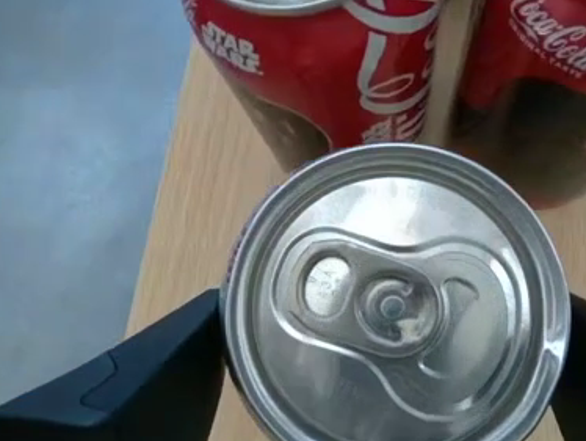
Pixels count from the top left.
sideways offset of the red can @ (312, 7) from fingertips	1 centimeter to the left
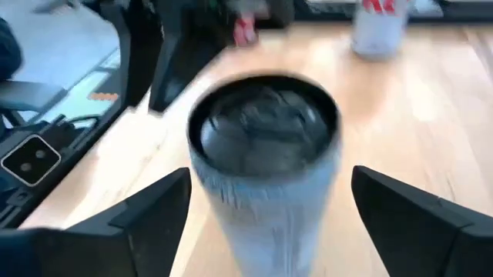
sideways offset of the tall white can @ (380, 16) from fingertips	17 centimeters to the right
